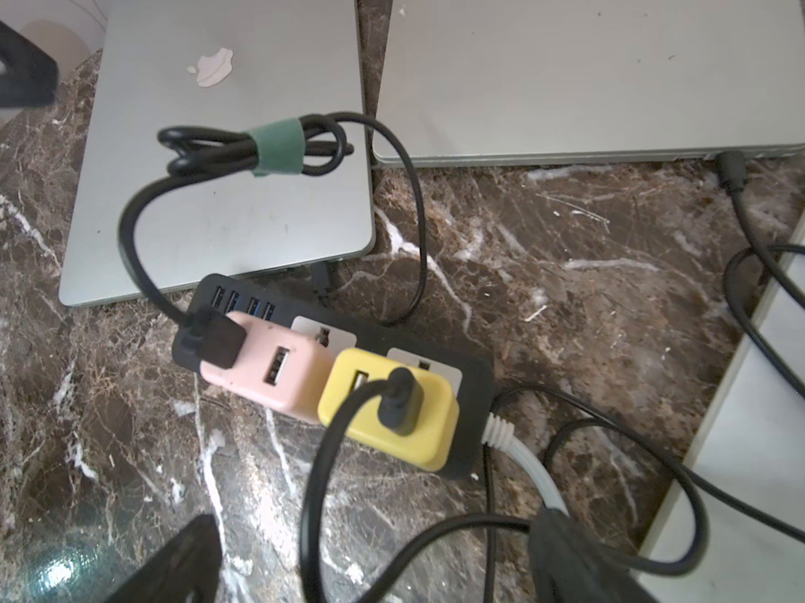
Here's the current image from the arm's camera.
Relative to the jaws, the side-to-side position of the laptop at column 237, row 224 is 8.5 centimeters left.
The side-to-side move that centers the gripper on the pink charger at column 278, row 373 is 3.5 centimeters left.
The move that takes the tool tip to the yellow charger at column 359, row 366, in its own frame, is 0.6 centimeters left, 2.3 centimeters up and 3.7 centimeters forward.
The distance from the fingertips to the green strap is 11.4 centimeters.
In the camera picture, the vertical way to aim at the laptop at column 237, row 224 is up.
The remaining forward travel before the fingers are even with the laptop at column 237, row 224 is 16.0 centimeters.
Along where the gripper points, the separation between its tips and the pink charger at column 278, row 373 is 4.3 centimeters.
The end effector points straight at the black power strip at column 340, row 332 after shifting 1.8 centimeters left and 0.7 centimeters up.
